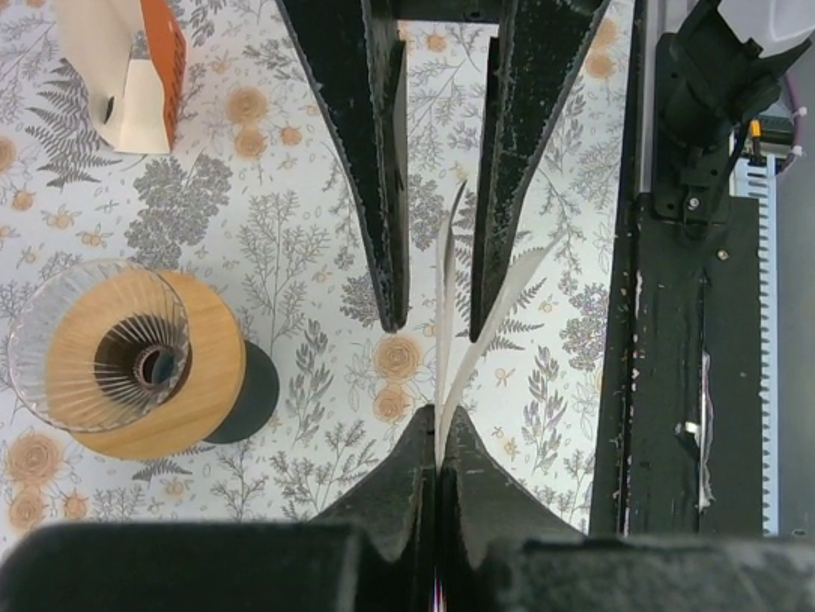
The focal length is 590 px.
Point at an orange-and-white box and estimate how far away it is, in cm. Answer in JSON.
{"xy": [119, 33], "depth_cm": 55.1}
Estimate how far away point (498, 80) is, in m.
0.10
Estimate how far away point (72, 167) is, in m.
0.55
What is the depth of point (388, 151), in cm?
11.5
